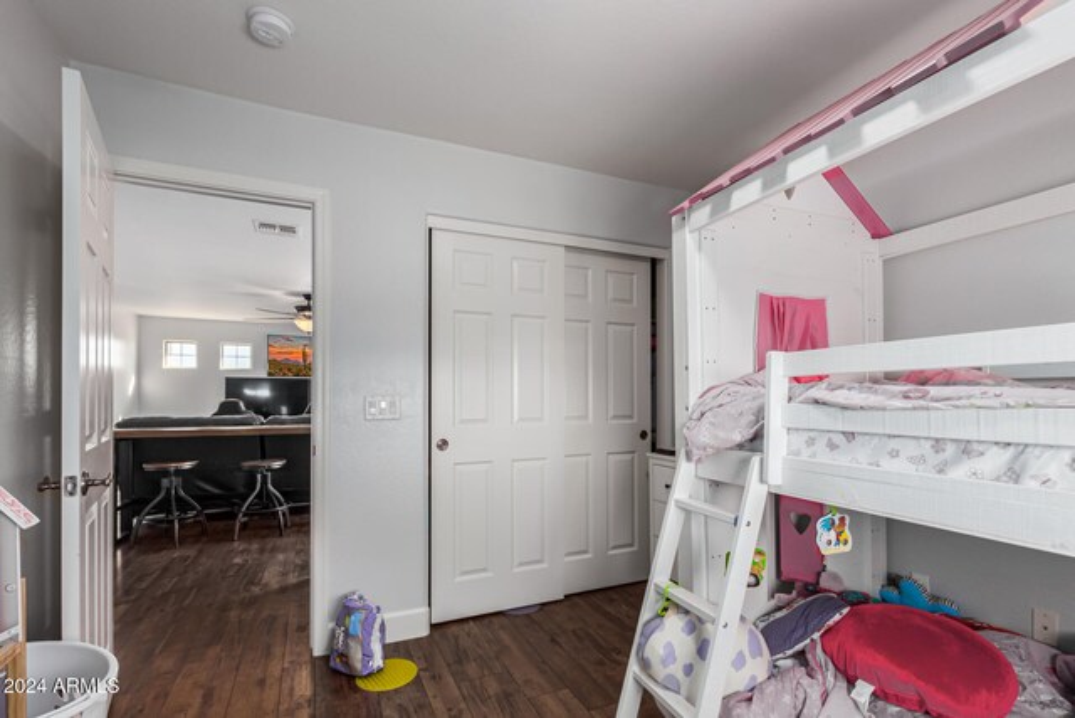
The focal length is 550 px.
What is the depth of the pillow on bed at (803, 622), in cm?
177.1
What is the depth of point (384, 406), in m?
2.583
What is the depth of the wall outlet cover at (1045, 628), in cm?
176.5
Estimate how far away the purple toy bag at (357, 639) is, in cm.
224.4
